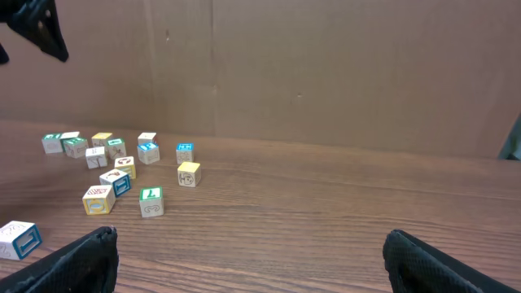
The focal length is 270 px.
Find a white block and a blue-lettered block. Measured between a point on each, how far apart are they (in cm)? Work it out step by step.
White block: at (20, 239), depth ~ 30.0 cm
Blue-lettered block: at (116, 178), depth ~ 40.9 cm
Offset in the image plane ~ 7.7 cm
Depth offset = 40.9 - 30.0 = 10.9 cm
Distance = sqrt(offset in the image plane**2 + depth offset**2) = sqrt(7.7**2 + 10.9**2) = 13.3 cm
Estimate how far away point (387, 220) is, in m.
0.391
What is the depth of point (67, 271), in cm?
7.0
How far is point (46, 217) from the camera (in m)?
0.367
